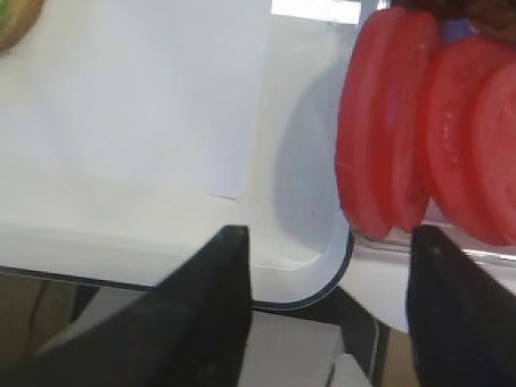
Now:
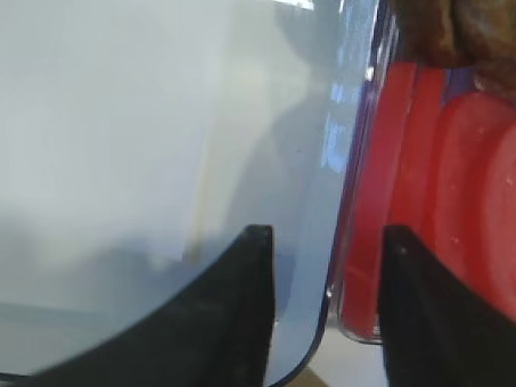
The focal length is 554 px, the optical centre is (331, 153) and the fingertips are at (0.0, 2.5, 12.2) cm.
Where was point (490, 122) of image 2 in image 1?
[486, 61]
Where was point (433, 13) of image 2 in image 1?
out of view
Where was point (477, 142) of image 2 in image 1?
[475, 79]
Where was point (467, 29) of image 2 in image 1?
out of view
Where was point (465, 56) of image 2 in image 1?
[453, 3]
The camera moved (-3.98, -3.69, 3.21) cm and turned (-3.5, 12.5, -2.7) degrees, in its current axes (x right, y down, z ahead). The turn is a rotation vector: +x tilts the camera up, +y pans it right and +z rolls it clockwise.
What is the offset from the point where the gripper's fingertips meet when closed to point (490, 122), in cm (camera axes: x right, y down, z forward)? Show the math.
In image 1: (486, 61)
Lens distortion: small
Corrected for the turn = (486, 61) rotated by (3.5, -12.5, 2.7) degrees = (367, 34)
Parallax in x = 367 − 490 = -123 px
Pixels from centre = 367 − 331 = 36 px
Depth = (focal length × move right − pixels from centre × move ahead) / parallax = (554 × (-3.98) − 36 × 3.21) / (-123) = (-2204.92 − 115.56) / (-123) = -2320.48 / (-123) = 18.9 cm
Right of the camera = (x − centre x) × depth / focal length = (490 − 331) × 18.9 / 554 = 5.4 cm
Down from the camera = (y − centre y) × depth / focal length = (122 − 153) × 18.9 / 554 = -1.1 cm
From the fingertips = (right, down, depth) − fingertips = (5.4, -1.1, 18.9) − (0.0, 2.5, 12.2) = (5.4, -3.6, 6.7) cm
Would the fingertips close on that exact spot? no
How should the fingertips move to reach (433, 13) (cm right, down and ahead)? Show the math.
In image 1: out of view, so can't triangulate
Depth ≈ 15.7 cm
Right of the camera = (x − centre x) × depth / focal length = (433 − 331) × 15.7 / 554 = 2.9 cm
Down from the camera = (y − centre y) × depth / focal length = (13 − 153) × 15.7 / 554 = -4.0 cm
From the fingertips = (right, down, depth) − fingertips = (2.9, -4.0, 15.7) − (0.0, 2.5, 12.2) = (2.9, -6.5, 3.5) cm
Would the fingertips close on that exact spot? no
